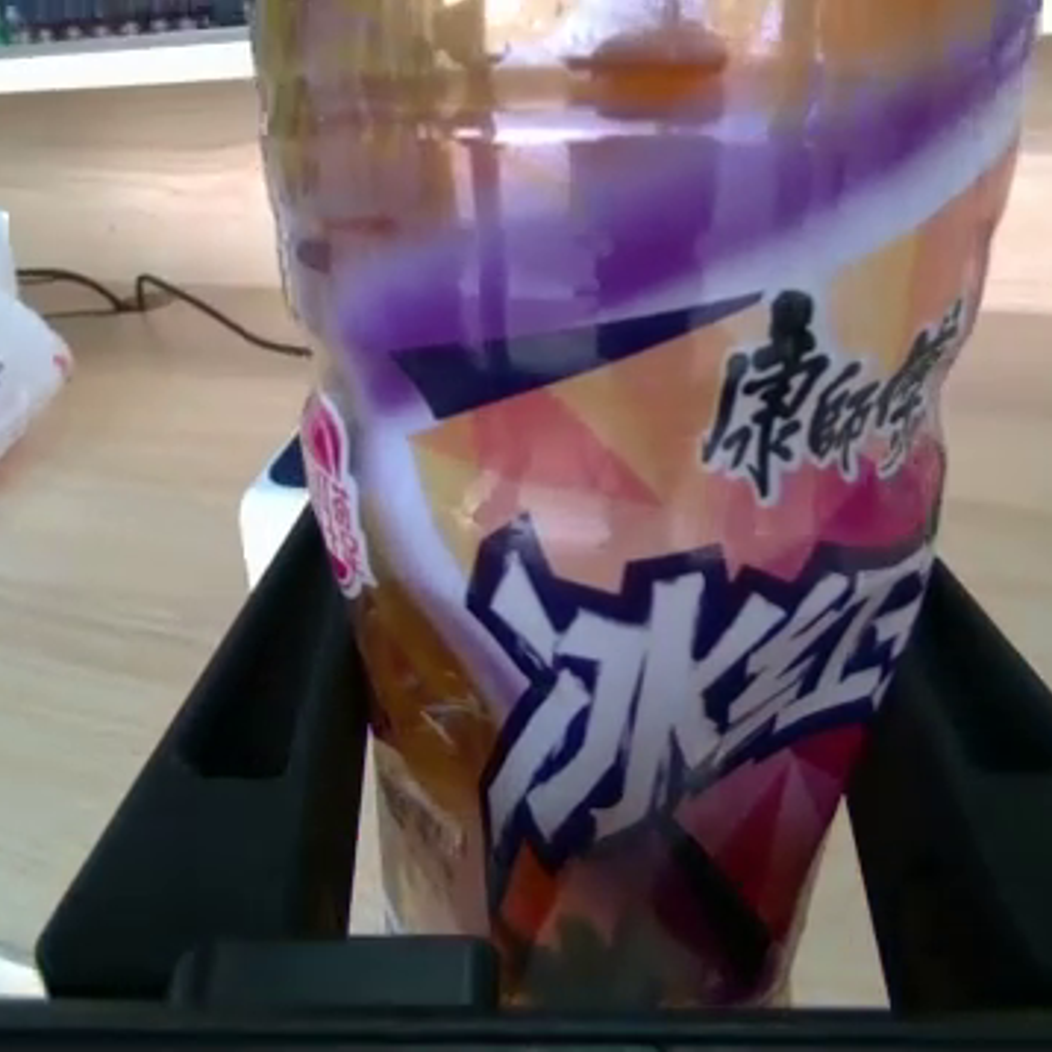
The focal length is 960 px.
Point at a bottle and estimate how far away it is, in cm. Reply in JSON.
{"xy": [639, 198], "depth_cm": 6.0}
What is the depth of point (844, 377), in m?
0.069
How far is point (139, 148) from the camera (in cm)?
70.8
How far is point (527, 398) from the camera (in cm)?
6.8
